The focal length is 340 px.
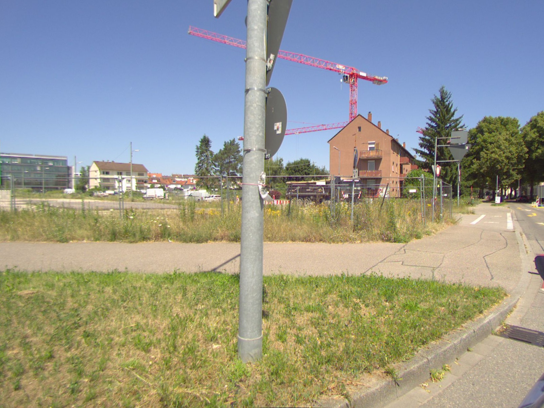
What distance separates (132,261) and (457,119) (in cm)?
5783

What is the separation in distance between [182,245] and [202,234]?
74 cm

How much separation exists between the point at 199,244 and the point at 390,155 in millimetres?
43656

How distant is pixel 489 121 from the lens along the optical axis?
227 ft

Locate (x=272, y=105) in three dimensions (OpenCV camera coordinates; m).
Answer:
(0.01, -0.75, 2.66)

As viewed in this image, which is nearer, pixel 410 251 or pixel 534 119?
pixel 410 251

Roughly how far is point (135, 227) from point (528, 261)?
1041cm

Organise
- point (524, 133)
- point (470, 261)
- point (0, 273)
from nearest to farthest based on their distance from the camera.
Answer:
point (0, 273)
point (470, 261)
point (524, 133)

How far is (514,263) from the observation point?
7.30 metres

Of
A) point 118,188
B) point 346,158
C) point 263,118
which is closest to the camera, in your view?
point 263,118

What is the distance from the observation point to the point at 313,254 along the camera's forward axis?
810cm

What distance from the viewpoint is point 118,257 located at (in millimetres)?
7943

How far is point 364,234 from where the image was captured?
10072mm

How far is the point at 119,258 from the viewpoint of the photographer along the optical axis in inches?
304

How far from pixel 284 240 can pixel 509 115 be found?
79.1 m

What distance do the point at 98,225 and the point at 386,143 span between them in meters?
44.4

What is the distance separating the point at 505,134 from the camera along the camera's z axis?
60.0 m

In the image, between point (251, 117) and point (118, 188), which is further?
point (118, 188)

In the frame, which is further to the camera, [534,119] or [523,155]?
[534,119]

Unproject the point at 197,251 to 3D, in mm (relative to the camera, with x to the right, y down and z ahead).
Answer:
(-1842, 1127, 8474)

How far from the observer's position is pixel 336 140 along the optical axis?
170ft

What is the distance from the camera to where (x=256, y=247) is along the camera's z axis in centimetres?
893

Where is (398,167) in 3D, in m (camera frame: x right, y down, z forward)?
(20.58, -5.70, 53.71)
